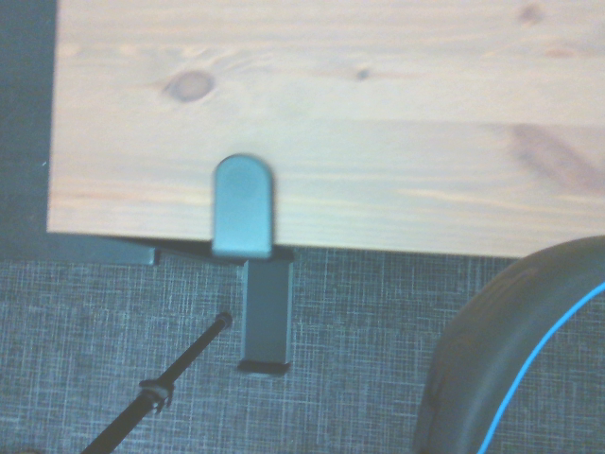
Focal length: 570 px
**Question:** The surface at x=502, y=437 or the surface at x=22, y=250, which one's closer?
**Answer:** The surface at x=22, y=250

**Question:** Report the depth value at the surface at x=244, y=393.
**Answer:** 42.6 in

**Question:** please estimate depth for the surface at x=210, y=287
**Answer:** 44.0 in

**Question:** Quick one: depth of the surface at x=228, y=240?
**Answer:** 14.2 in

